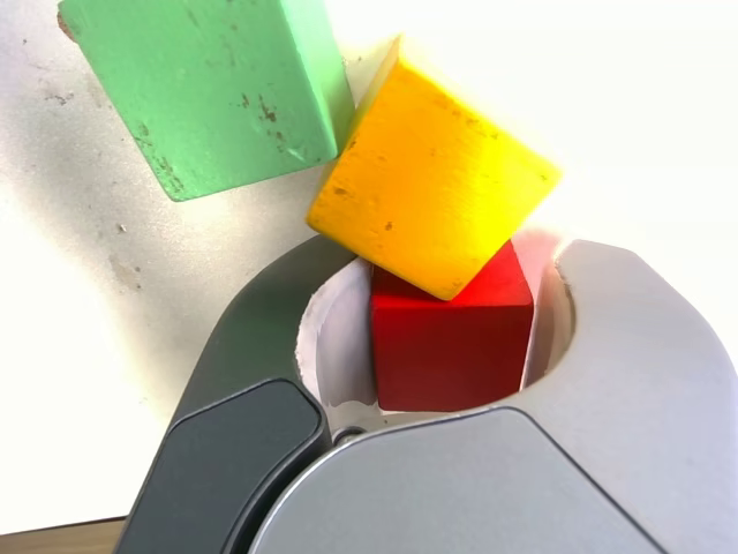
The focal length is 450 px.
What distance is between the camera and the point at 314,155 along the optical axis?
0.297 ft

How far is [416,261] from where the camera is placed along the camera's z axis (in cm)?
10.3

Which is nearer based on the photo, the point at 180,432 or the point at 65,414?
the point at 180,432

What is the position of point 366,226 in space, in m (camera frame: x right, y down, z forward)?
(0.000, -0.011, 0.099)

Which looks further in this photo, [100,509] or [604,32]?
[100,509]

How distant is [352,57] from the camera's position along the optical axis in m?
0.12

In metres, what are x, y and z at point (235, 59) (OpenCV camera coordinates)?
(-0.024, -0.040, 0.081)

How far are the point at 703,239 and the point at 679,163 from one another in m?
0.03

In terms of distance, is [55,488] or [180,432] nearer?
[180,432]

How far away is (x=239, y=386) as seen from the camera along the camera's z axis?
0.07 m

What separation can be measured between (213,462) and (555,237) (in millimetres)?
120

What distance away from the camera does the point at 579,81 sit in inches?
4.56

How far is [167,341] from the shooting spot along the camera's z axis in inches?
7.08

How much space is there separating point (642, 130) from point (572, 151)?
0.02 meters

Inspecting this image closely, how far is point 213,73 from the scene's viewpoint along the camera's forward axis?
83mm

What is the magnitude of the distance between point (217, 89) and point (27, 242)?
11.8cm

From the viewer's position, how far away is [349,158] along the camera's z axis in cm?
9.1

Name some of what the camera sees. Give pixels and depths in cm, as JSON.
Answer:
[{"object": "red cube", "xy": [452, 341], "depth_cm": 11.2}]
